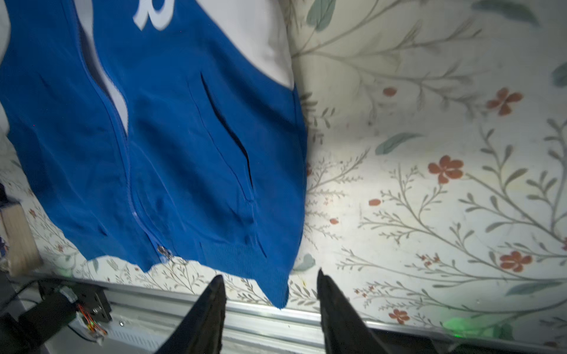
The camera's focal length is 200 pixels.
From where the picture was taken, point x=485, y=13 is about 0.114 metres away.
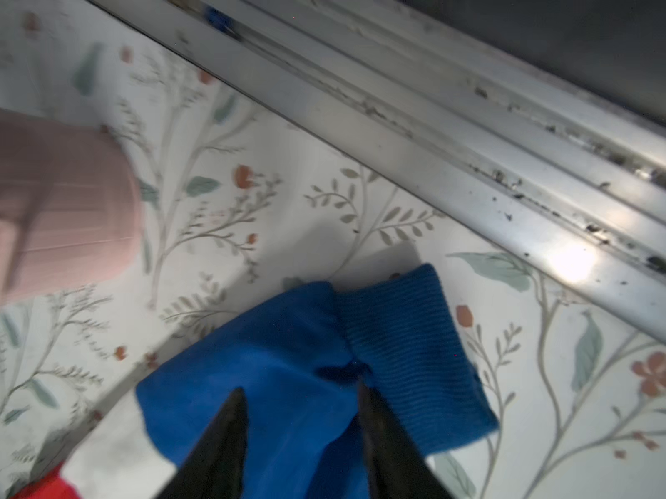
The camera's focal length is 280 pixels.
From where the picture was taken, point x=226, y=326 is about 0.146 metres away.
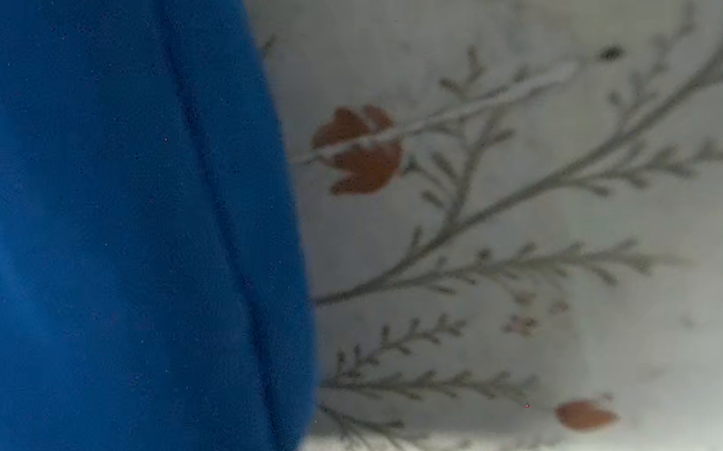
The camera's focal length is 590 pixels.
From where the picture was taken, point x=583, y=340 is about 0.091 metres away.
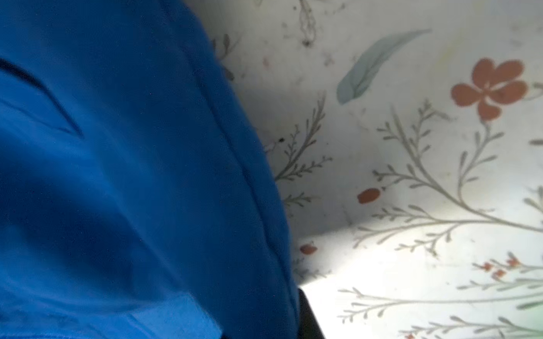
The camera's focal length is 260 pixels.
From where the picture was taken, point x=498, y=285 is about 0.107 metres away.
